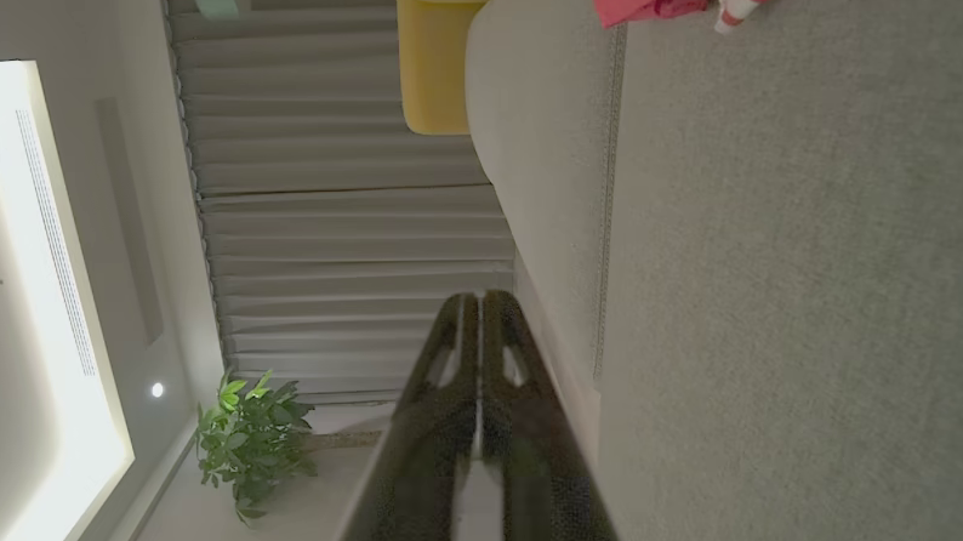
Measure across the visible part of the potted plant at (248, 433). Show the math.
True size ≈ 58.0 cm
Edge pixels: (219, 395), (284, 478)
Size in the image = √((284 − 219)² + (478 − 395)²) = 105 px
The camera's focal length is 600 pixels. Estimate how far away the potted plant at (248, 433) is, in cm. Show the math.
Depth = focal length × true size / size in the image = 600 × 58.0 / 105 = 331.4 cm
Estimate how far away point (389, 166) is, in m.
3.602
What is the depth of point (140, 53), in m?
3.197
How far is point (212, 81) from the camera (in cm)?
338.1
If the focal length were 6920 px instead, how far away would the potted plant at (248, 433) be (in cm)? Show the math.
Depth = focal length × true size / size in the image = 6920 × 58.0 / 105 = 3822.5 cm
